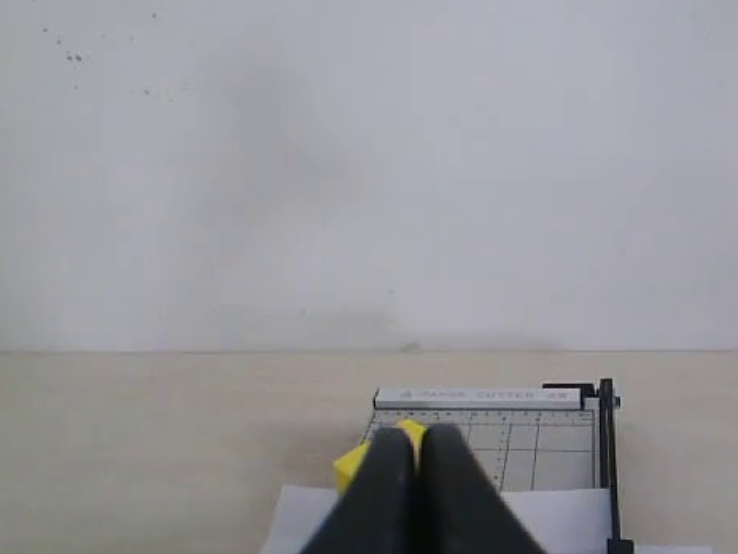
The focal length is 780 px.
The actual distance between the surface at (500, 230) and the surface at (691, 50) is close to 21.3 cm.
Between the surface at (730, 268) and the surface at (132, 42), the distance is 55.7 cm.
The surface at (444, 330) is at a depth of 75.8 cm.
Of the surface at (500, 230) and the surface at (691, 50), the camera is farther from the surface at (500, 230).
